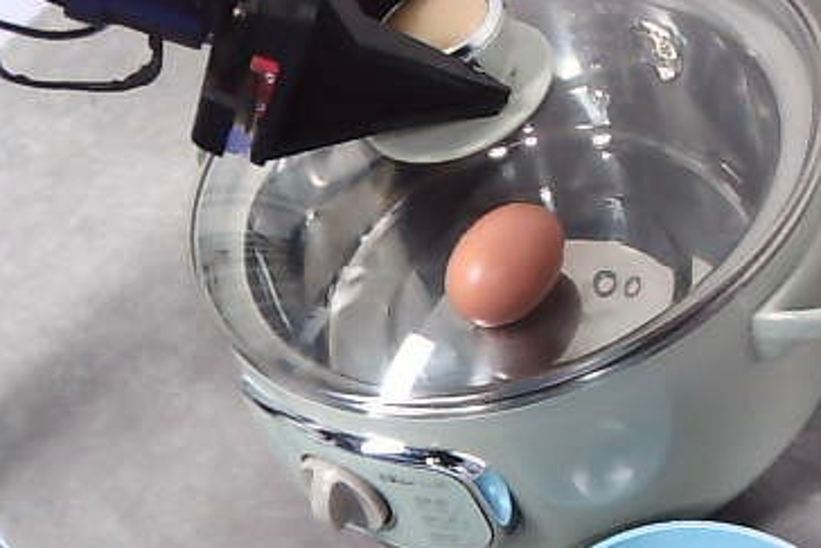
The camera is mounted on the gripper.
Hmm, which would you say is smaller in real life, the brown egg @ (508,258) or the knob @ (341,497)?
the knob
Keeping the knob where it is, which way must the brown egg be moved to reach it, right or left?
left
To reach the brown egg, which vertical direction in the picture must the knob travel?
up
